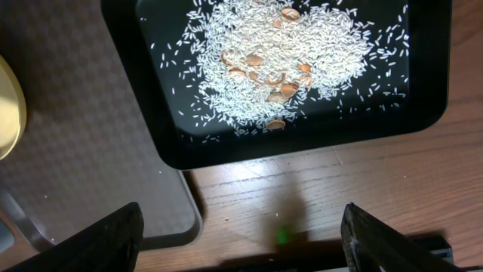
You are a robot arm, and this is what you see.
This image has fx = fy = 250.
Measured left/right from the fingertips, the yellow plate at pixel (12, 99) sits 28.3 centimetres to the left.
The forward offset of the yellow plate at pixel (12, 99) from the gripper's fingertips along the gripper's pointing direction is 21.9 centimetres.
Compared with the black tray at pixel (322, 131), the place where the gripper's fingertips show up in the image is lower.
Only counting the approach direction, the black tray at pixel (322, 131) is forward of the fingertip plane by 16.6 centimetres.
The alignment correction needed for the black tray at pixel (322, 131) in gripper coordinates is 8.7 centimetres to the right and 3.3 centimetres down.
